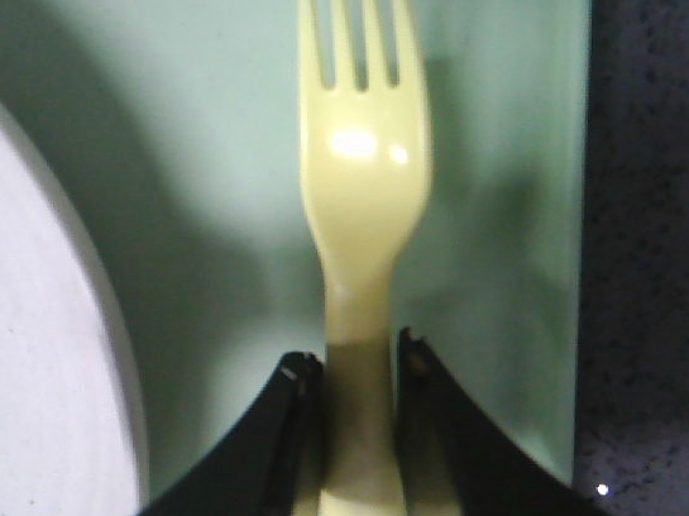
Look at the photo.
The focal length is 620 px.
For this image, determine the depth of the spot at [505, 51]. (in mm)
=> I'd say 123 mm.
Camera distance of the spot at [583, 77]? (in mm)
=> Close to 126 mm.
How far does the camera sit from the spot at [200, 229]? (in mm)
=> The spot at [200, 229] sits about 141 mm away.
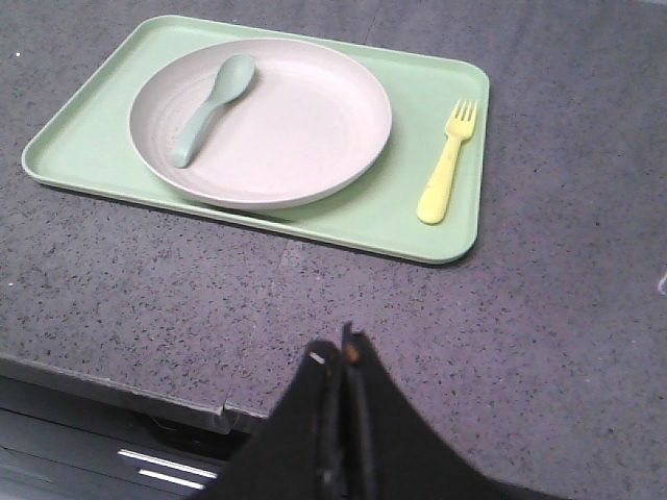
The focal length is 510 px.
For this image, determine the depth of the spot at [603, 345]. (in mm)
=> I'd say 348 mm.
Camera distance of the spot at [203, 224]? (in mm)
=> Close to 405 mm.
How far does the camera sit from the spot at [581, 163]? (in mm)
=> The spot at [581, 163] sits about 461 mm away.
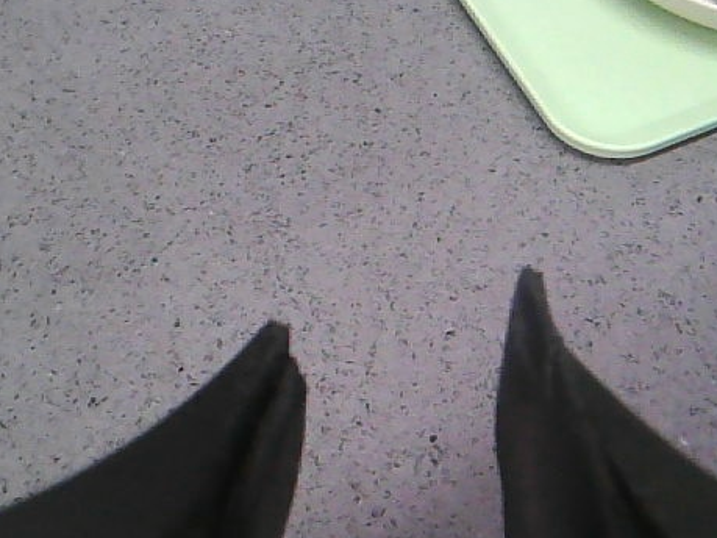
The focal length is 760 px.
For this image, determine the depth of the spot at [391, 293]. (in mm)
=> I'd say 313 mm.
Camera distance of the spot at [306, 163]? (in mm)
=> Close to 351 mm.
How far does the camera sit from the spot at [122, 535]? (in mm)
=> The spot at [122, 535] sits about 70 mm away.
